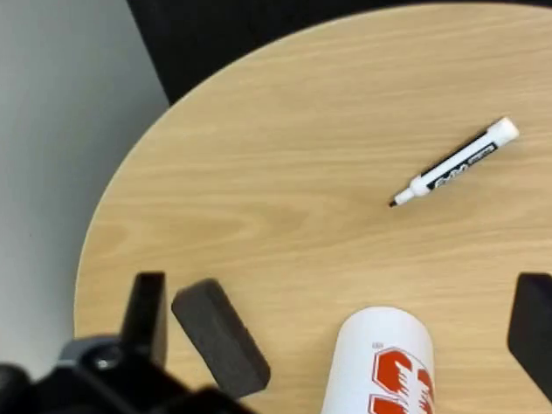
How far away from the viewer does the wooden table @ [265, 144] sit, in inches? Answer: 22.9 inches
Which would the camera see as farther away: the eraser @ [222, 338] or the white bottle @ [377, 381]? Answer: The eraser
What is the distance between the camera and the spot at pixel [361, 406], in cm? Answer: 49.0 centimetres
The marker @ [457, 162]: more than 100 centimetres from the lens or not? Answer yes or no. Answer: No
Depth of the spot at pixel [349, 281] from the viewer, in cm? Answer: 61.8 centimetres
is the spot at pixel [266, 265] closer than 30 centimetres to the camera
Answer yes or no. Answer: No
